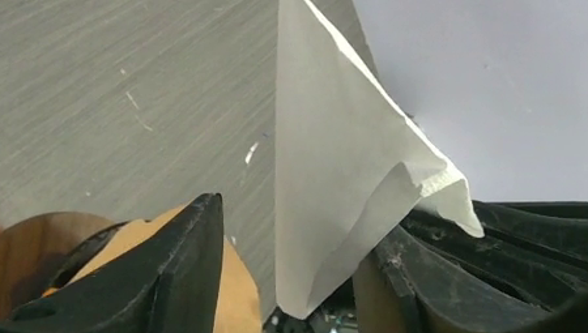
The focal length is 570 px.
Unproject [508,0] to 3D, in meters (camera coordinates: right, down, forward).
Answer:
(0.261, -0.202, 0.675)

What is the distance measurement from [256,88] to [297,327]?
0.850 ft

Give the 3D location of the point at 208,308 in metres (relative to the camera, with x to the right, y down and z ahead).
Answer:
(-0.019, 0.031, 0.125)

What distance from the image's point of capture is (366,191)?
0.389 ft

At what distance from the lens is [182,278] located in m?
0.095

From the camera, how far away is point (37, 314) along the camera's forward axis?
73 millimetres

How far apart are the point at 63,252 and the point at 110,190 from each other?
0.623 ft

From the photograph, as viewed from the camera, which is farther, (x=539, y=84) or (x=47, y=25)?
(x=539, y=84)

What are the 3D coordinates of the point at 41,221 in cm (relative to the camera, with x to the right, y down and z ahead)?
(-11.7, 2.5, 26.1)

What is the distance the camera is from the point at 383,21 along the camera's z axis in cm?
77.2

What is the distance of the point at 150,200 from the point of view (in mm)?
478

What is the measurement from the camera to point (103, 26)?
1.460 ft

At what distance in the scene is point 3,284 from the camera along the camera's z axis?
0.246m

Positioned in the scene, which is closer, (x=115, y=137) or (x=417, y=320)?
(x=417, y=320)

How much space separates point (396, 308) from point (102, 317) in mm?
40

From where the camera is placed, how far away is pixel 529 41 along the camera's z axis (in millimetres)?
693

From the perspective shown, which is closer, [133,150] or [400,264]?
[400,264]

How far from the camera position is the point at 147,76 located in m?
0.477

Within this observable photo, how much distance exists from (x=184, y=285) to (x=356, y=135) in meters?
0.045

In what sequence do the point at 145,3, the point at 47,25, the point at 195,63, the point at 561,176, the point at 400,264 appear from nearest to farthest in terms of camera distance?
the point at 400,264
the point at 47,25
the point at 145,3
the point at 195,63
the point at 561,176

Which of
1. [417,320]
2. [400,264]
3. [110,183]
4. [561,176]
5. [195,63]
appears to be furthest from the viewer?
[561,176]

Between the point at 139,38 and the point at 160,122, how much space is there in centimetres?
7.3

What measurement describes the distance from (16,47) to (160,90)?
127 mm
